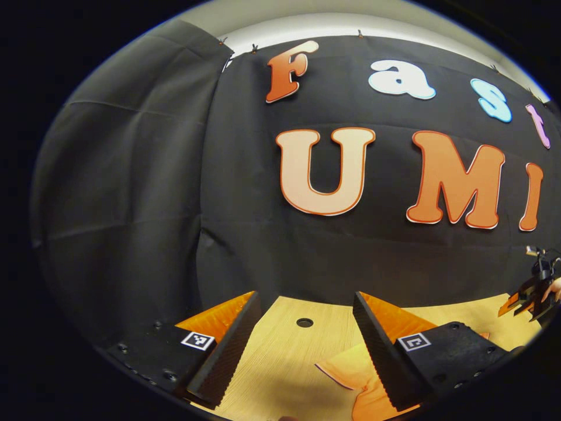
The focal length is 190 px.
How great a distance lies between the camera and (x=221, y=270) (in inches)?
27.46

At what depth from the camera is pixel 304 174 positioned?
1.988 feet

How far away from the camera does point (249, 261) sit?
68.9 cm

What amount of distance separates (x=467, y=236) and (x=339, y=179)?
47.4 cm

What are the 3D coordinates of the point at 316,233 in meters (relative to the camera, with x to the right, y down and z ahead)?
(0.120, 0.086, 0.614)

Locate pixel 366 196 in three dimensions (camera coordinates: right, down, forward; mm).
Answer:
(250, -49, 506)

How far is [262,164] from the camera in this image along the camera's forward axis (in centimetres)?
67.3

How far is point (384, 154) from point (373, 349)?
532mm

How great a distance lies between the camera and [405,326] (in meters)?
0.072

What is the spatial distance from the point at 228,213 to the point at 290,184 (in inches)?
10.20

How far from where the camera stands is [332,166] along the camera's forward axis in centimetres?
55.1

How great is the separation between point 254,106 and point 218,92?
0.205m

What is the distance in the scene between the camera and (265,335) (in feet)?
1.444

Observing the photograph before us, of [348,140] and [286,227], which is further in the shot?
[286,227]

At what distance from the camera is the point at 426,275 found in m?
0.436

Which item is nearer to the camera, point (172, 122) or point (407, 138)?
point (407, 138)

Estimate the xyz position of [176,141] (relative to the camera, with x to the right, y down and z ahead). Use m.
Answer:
(-0.385, -0.281, 0.561)

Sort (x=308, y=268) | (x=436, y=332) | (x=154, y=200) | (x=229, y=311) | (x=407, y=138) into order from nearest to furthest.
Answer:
(x=436, y=332) → (x=229, y=311) → (x=407, y=138) → (x=154, y=200) → (x=308, y=268)

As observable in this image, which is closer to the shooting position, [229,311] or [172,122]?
[229,311]

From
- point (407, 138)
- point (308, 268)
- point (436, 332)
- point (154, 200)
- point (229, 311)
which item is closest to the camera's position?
point (436, 332)

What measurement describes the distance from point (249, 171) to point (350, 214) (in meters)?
0.397

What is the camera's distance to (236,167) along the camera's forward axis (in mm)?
671

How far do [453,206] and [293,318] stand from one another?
0.657 meters
